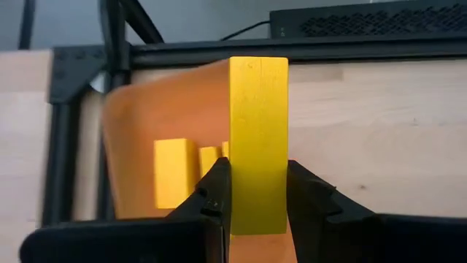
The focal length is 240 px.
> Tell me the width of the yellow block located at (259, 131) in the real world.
1 in
